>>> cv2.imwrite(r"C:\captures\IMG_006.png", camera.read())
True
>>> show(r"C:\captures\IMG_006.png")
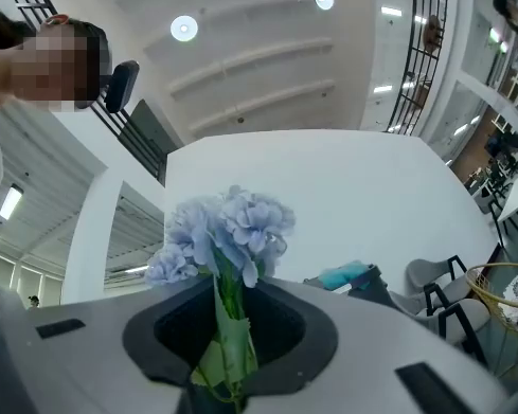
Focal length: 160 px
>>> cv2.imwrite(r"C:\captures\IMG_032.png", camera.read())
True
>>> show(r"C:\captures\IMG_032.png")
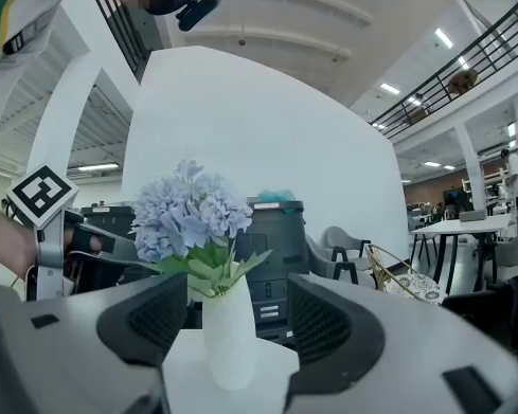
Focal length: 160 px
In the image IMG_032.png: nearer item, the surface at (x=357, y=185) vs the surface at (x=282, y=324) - The surface at (x=282, y=324).
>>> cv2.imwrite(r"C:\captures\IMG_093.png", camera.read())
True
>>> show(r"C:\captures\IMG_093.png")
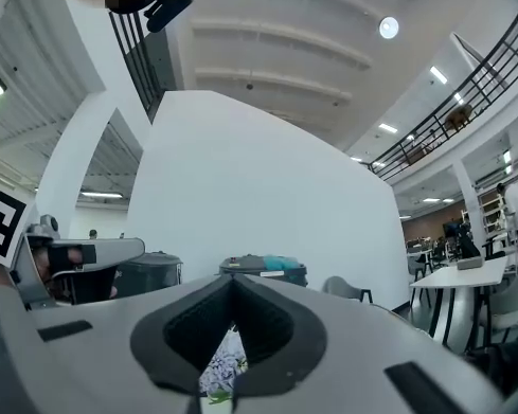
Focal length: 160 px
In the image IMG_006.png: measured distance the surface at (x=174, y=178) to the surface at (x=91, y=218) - 1.4 m.
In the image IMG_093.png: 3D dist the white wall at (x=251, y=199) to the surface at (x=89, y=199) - 5.0 m.
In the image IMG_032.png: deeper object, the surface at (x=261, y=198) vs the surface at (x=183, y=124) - The surface at (x=183, y=124).
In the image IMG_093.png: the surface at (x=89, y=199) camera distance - 3.1 m.
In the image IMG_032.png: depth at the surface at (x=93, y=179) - 3.1 m.
